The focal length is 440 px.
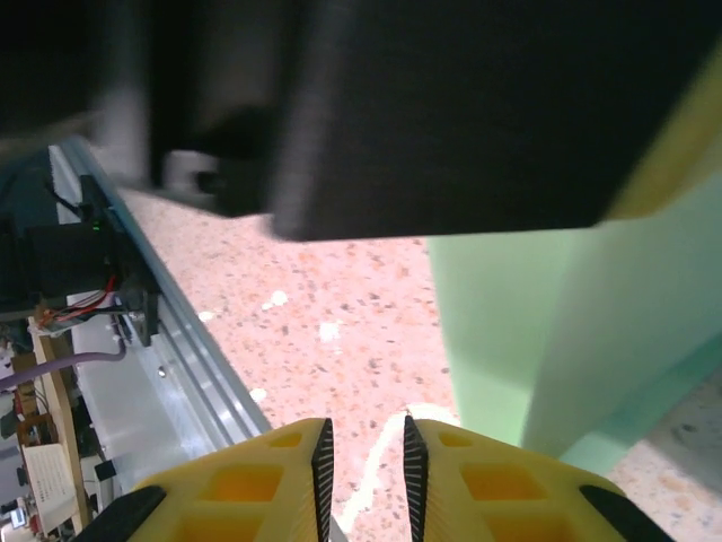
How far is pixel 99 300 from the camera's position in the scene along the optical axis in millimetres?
380

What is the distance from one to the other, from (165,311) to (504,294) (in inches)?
11.62

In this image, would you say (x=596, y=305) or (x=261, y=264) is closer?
(x=596, y=305)

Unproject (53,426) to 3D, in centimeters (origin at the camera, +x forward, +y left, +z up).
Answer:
(167.0, 118.2, -57.6)

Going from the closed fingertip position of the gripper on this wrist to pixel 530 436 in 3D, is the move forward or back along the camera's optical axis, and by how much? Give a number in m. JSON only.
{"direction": "forward", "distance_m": 0.022}

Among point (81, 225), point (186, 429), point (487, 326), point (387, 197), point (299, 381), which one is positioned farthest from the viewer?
point (81, 225)

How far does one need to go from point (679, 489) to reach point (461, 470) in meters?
0.06

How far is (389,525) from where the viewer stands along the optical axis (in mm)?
170

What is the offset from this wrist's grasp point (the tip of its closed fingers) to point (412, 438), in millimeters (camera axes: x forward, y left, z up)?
(-14, -8, 5)

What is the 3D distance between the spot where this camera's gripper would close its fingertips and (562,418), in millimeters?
50

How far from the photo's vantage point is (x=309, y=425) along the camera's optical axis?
0.274ft

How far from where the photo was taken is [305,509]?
6.0cm

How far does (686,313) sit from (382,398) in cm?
10.0

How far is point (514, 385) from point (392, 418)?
5.5 centimetres

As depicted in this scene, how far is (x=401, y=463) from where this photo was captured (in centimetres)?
15.8

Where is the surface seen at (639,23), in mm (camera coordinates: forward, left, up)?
(34, -21, 20)

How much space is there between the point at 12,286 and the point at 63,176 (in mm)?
286

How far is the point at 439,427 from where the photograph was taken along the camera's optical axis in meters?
0.08

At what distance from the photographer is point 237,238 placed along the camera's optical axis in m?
0.22

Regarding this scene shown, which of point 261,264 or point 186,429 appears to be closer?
point 261,264

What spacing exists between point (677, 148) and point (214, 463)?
0.07m

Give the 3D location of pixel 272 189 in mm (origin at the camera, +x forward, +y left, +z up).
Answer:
(46, 9, 9)

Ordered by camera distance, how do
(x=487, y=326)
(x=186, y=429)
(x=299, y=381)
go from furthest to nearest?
(x=186, y=429) → (x=299, y=381) → (x=487, y=326)

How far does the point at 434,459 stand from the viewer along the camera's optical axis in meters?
0.07

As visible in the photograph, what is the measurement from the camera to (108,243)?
38.0 centimetres

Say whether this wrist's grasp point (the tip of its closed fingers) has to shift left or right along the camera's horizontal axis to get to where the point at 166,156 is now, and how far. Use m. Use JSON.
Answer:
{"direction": "left", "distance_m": 0.024}

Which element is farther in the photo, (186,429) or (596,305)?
(186,429)
